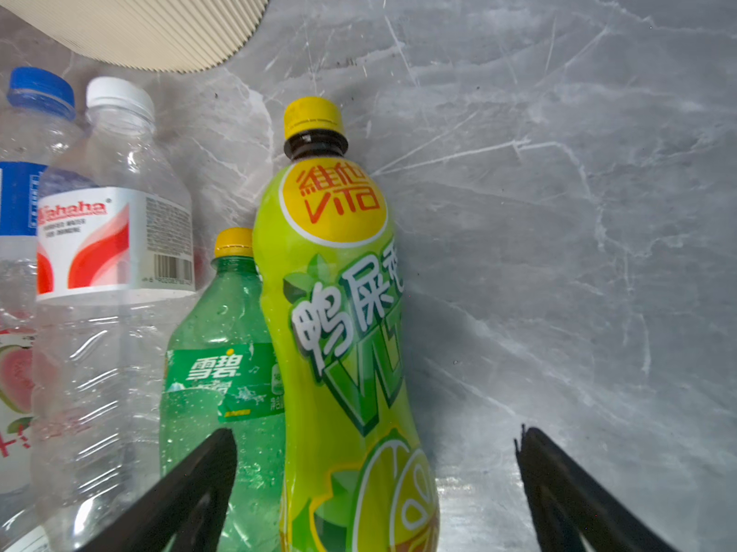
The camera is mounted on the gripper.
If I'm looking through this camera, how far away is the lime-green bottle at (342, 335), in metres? 0.113 m
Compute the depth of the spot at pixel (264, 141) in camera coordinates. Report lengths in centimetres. 20.6 cm
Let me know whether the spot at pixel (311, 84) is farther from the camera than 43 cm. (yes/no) No
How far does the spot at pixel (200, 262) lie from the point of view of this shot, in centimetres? 21.0 cm
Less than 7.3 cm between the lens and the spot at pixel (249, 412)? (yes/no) No
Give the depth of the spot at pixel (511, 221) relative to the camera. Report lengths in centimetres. 16.8 cm
